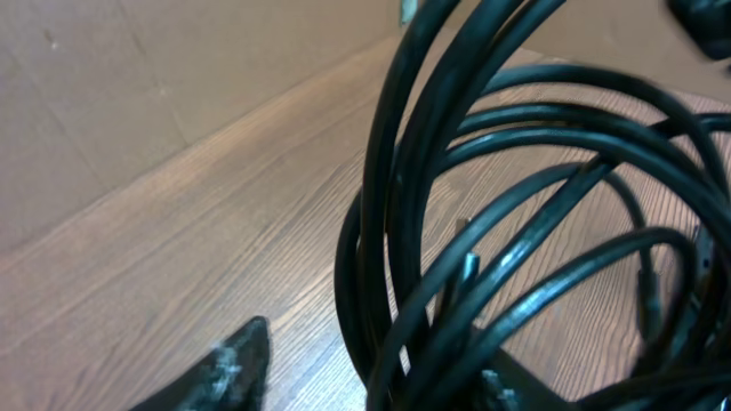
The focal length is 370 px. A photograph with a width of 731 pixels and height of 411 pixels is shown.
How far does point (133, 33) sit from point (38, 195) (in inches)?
10.53

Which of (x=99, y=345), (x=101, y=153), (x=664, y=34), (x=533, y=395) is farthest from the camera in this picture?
(x=664, y=34)

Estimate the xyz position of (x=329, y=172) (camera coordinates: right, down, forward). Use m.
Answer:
(-0.061, -0.055, 0.617)

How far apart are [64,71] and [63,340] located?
34.3cm

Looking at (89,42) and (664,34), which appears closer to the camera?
(89,42)

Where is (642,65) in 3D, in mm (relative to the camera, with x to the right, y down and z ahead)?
(595, -303, 792)

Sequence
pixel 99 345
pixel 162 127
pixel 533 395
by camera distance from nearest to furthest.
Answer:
pixel 533 395
pixel 99 345
pixel 162 127

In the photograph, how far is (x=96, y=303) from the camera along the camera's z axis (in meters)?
0.459

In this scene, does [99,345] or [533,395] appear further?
[99,345]

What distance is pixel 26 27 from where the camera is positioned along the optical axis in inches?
17.30

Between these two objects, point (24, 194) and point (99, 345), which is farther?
point (24, 194)

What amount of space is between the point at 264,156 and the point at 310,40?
0.313 metres

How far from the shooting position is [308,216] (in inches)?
21.78

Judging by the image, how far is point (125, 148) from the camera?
0.589 m

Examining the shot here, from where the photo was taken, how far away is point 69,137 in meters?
0.522

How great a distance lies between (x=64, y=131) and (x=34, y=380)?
12.66 inches

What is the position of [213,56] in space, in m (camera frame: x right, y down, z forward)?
(-0.266, -0.259, 0.638)

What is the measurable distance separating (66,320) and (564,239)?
2.134 ft

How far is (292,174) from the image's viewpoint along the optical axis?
0.618 metres

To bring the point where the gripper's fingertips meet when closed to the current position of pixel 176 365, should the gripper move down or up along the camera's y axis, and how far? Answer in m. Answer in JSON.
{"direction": "down", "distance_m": 0.143}

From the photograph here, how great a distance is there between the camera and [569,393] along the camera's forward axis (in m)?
0.382

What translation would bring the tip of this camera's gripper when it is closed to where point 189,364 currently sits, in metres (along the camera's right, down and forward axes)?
(-0.195, 0.142, 0.312)

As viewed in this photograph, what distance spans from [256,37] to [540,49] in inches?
26.27

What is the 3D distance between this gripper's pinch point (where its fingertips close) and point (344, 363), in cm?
34.1

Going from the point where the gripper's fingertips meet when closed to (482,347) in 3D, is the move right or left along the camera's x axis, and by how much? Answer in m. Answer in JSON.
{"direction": "right", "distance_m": 0.024}

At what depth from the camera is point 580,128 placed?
0.091 metres

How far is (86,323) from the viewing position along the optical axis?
1.449ft
